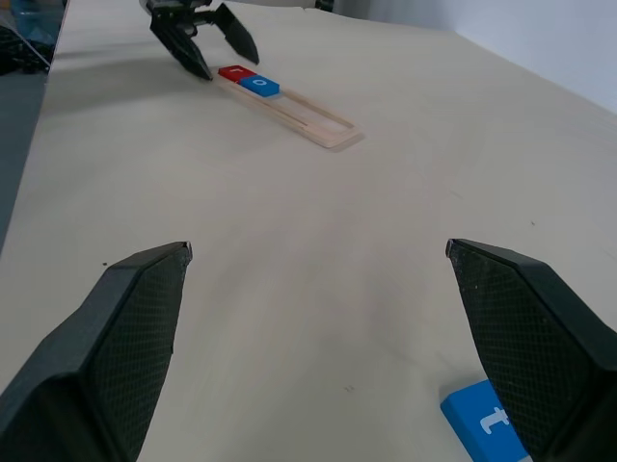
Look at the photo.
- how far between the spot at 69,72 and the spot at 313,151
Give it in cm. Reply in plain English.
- Around 27 centimeters, point to point.
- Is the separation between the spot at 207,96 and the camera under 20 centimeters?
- no
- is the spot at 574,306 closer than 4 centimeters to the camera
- no
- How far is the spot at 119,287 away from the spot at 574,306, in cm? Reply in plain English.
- Looks like 8 centimeters.
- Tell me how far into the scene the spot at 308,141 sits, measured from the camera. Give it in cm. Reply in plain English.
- The camera is 35 centimeters from the spot at 308,141.
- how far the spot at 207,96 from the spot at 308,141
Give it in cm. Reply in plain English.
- Just about 12 centimeters.
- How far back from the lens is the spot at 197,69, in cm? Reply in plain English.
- It's 39 centimeters away.
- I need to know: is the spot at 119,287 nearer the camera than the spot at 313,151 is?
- yes
